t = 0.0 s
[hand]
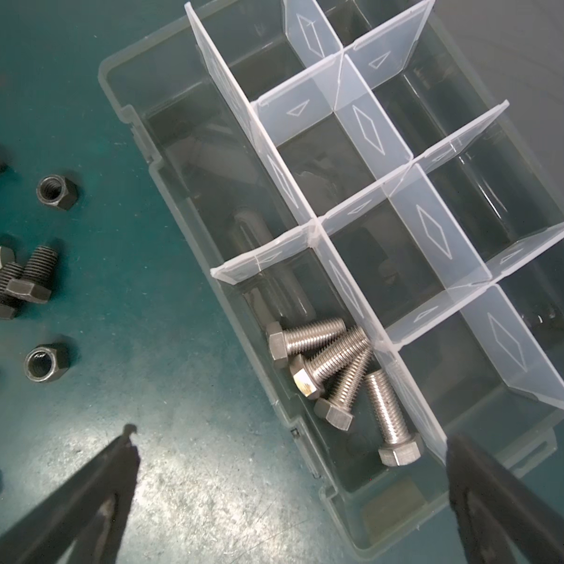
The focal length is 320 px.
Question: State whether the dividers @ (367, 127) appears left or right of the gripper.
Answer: right

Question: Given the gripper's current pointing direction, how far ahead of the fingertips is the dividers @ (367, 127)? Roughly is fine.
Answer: 6 in

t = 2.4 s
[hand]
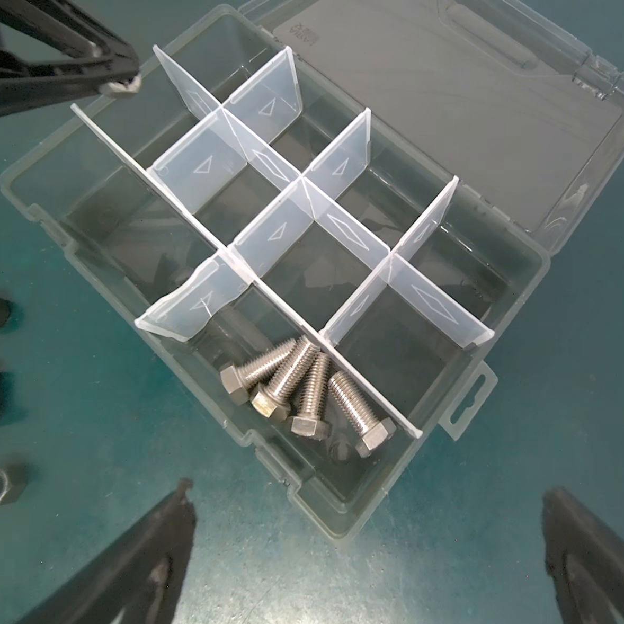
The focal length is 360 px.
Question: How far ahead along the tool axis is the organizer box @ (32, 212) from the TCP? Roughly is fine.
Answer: 6 in

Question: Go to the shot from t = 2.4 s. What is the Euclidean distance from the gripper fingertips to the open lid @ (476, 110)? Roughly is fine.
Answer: 12 in

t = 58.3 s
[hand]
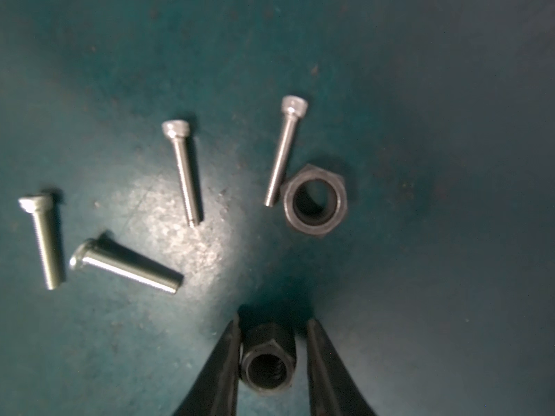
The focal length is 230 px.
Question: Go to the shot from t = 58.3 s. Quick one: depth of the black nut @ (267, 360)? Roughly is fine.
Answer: 4 in

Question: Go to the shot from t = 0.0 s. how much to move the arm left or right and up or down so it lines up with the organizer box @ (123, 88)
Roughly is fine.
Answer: left 4 in / up 4 in

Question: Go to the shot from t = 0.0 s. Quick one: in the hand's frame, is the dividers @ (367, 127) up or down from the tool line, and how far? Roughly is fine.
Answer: up 3 in

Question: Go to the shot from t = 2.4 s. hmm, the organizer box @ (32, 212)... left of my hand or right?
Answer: left

